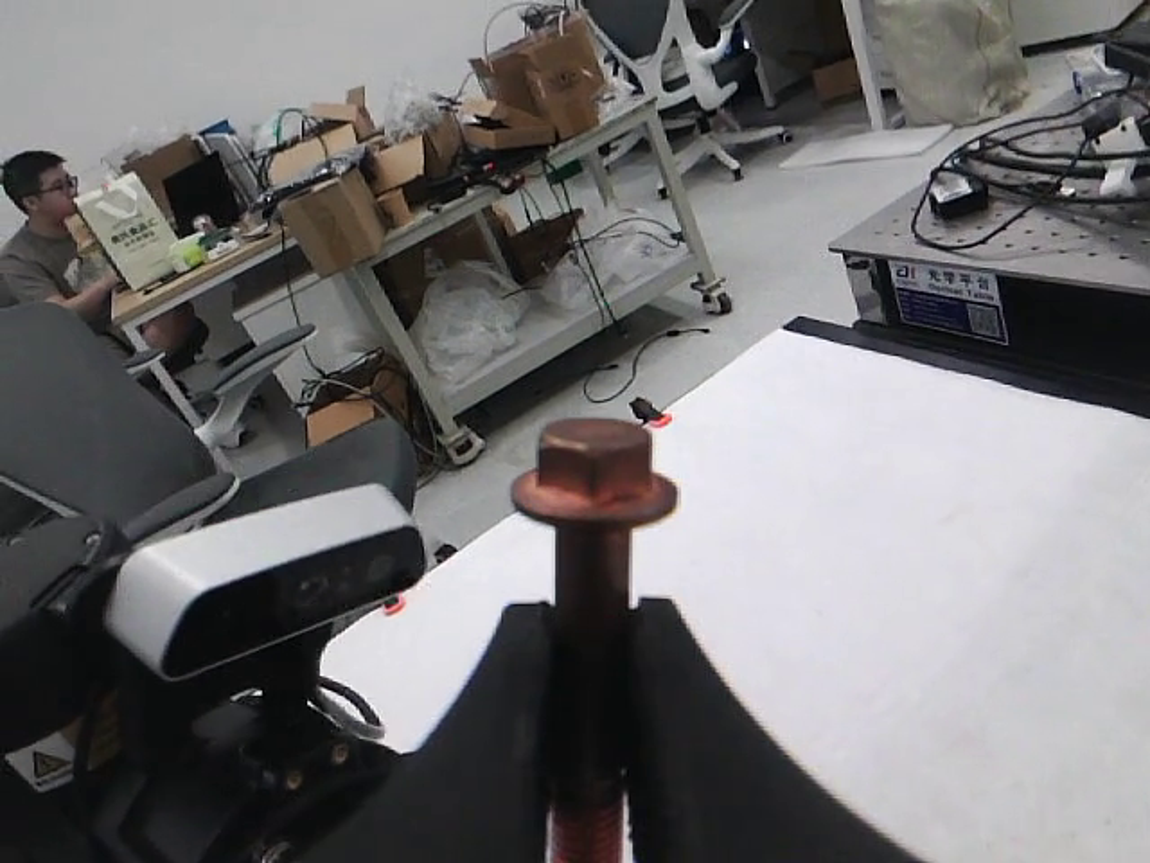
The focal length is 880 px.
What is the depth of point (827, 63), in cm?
382.4
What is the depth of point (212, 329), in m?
3.344
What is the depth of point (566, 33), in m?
2.318
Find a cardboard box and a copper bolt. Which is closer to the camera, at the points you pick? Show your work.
Cardboard box: pixel (333, 220), depth ≈ 211.3 cm
Copper bolt: pixel (593, 489), depth ≈ 9.4 cm
Depths: 9.4 < 211.3
Closer: copper bolt
